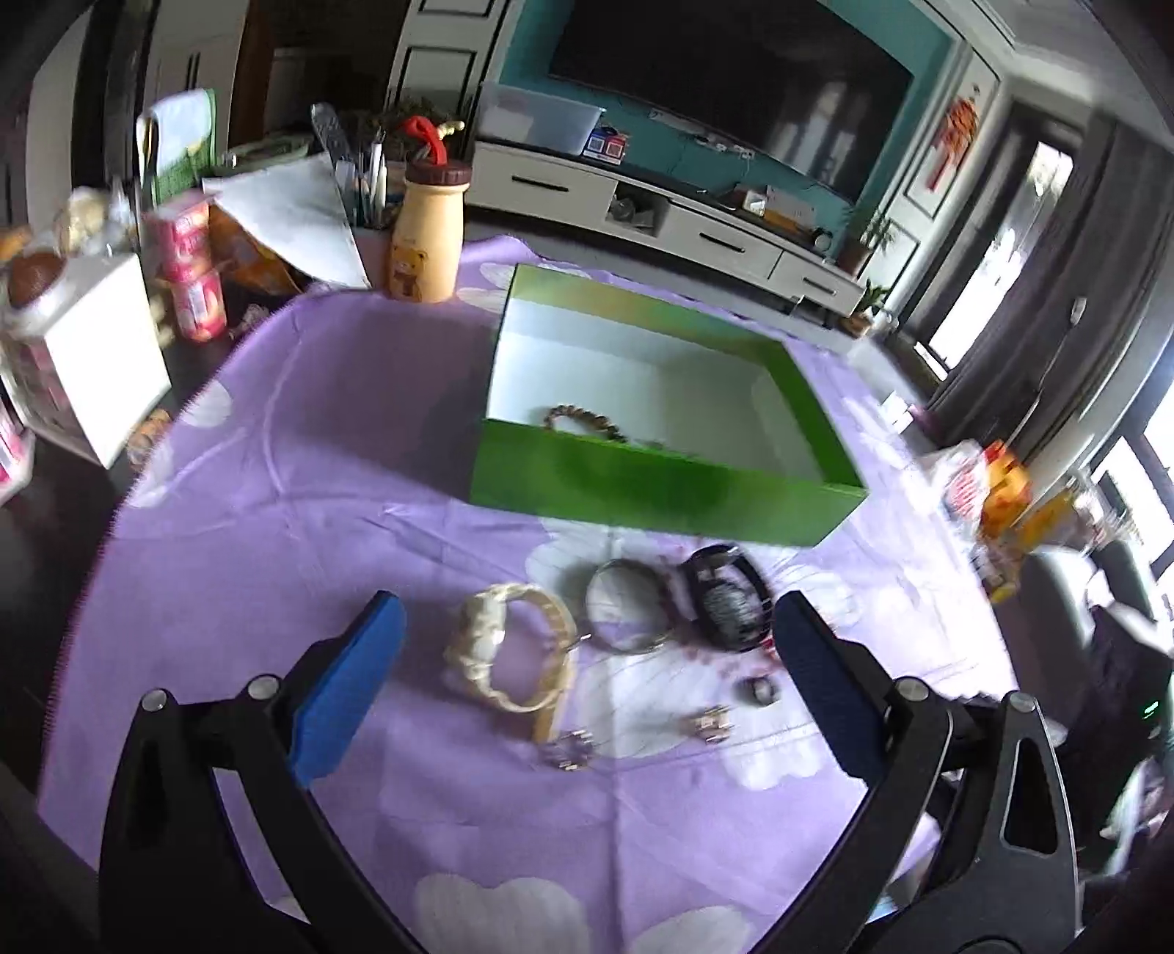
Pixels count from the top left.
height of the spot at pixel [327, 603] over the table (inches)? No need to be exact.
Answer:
0
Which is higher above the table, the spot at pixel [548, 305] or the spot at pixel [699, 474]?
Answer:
spot at pixel [699, 474]
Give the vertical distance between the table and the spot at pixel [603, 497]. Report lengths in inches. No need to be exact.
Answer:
1
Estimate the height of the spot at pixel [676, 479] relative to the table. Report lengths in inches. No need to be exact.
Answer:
2
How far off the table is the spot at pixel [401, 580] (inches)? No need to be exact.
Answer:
0
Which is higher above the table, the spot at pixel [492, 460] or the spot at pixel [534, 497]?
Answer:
spot at pixel [492, 460]
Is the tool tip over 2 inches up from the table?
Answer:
Yes
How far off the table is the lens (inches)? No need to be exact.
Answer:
9
